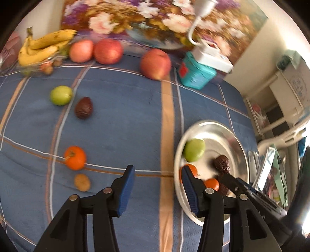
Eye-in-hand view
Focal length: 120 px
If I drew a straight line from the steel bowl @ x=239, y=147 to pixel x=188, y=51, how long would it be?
They're about 28.8 cm apart.
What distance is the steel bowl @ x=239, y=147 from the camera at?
Close to 25.7 cm.
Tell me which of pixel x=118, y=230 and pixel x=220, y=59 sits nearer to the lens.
Looks like pixel x=118, y=230.
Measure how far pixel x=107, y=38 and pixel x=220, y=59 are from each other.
That's roughly 28.4 cm.
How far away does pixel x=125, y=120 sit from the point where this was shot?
Depth: 20.6 cm.
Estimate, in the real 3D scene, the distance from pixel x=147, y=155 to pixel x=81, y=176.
~11.2 cm
